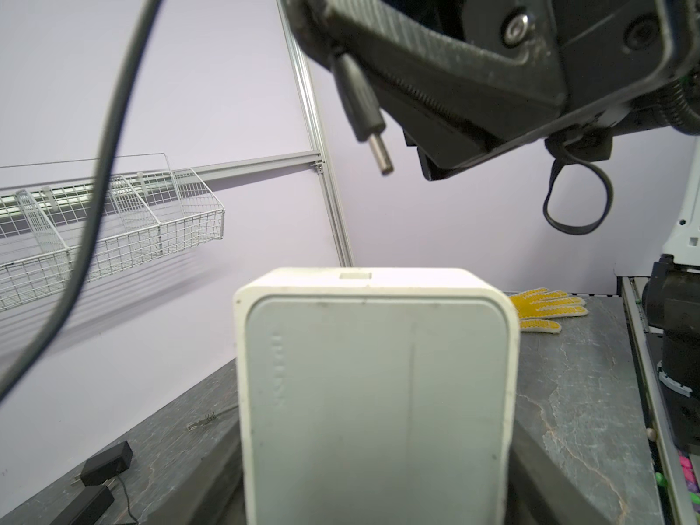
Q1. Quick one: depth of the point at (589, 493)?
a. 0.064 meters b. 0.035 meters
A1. a.

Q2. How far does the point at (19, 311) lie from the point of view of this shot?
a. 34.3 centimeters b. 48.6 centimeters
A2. b.

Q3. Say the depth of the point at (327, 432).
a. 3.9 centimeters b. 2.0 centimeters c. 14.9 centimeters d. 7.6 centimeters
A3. d.

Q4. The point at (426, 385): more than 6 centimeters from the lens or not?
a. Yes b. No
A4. a.

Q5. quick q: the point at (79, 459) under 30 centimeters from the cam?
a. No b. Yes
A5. a.

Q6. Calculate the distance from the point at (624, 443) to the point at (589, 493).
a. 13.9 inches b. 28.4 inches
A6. a.

